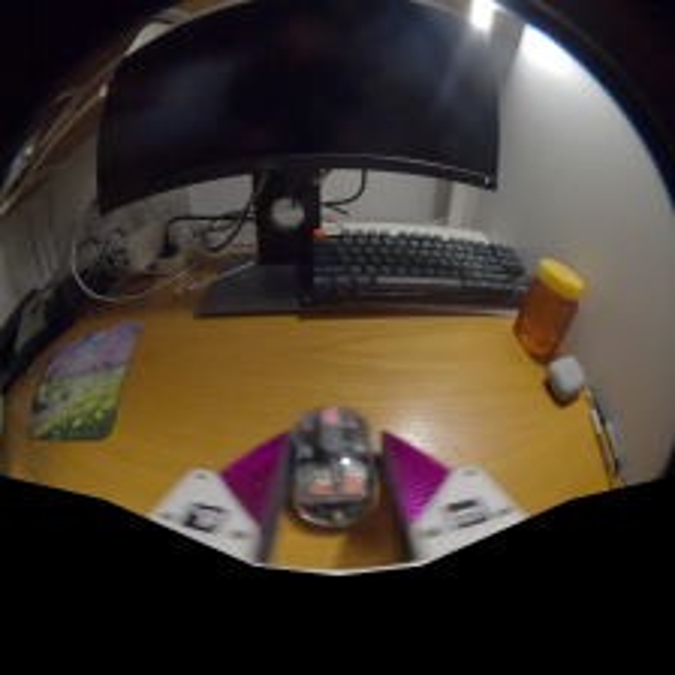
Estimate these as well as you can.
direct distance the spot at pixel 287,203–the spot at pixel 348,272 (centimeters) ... 17.9
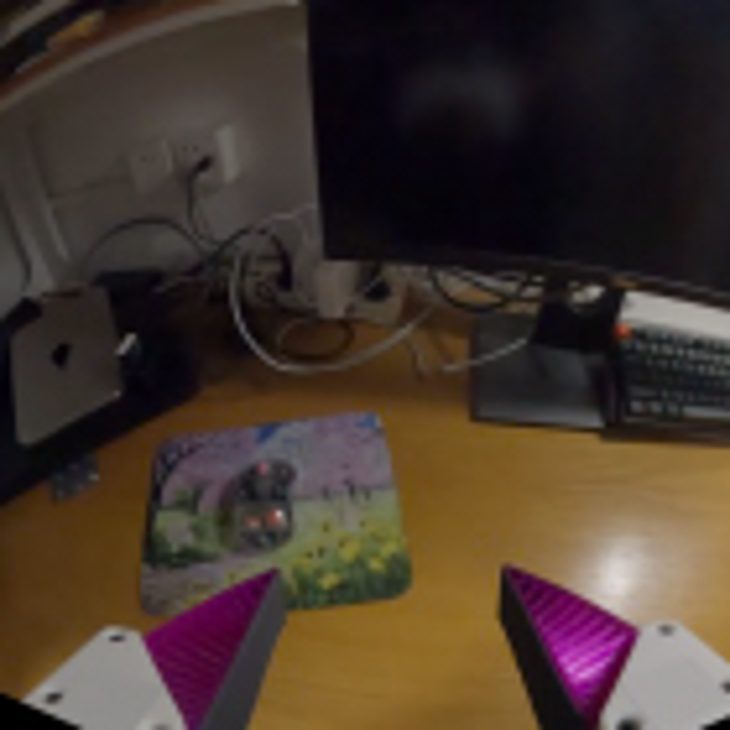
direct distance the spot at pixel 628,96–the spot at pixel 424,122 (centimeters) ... 16.5
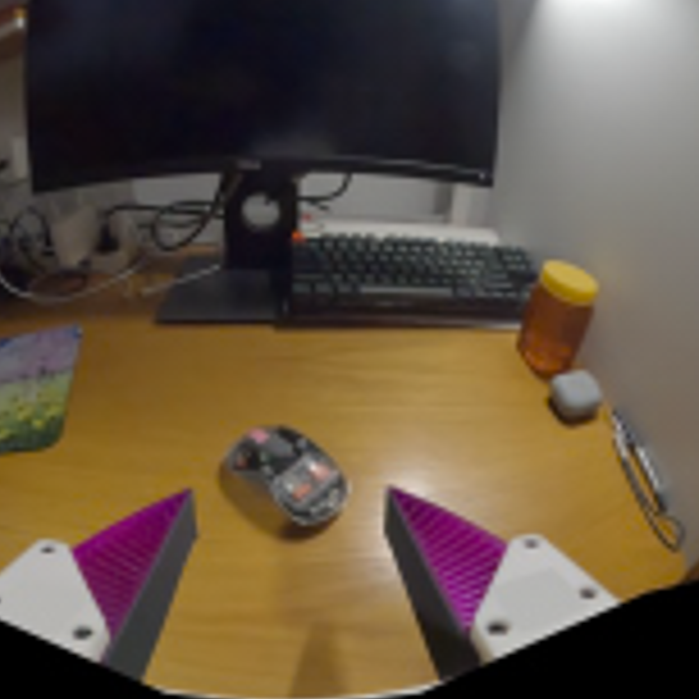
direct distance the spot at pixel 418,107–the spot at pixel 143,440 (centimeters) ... 43.4
